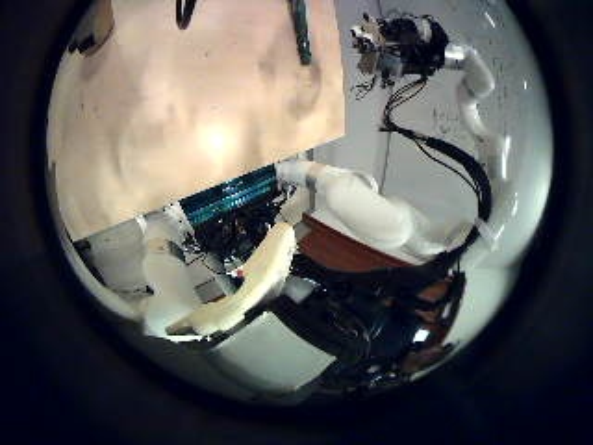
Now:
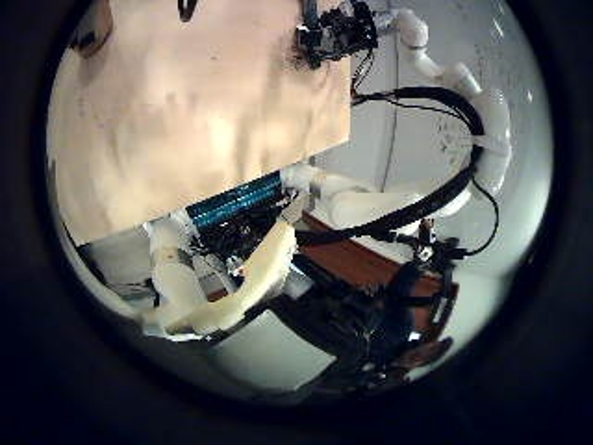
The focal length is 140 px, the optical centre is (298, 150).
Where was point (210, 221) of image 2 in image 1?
[205, 218]
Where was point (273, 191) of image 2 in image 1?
[269, 187]
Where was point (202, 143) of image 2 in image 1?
[198, 138]
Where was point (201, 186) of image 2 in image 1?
[196, 181]
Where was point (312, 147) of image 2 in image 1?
[308, 142]
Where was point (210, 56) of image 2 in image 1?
[207, 56]
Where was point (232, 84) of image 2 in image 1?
[227, 82]
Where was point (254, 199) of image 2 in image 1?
[250, 195]
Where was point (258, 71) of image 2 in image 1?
[251, 70]
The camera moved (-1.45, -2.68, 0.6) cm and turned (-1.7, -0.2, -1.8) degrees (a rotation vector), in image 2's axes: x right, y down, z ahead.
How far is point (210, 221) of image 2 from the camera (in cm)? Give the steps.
Same point in image 1: (205, 218)
Lens distortion: too large to triangulate
Depth ≈ 35.1 cm
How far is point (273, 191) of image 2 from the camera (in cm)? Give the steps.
Same point in image 1: (269, 187)
Lens distortion: small
Corrected for the turn = (269, 187) rotated by (1.7, 0.2, 1.8) degrees = (269, 182)
Parallax in y = 182 − 191 = -9 px, too small to triangulate
Depth ≈ 49.7 cm
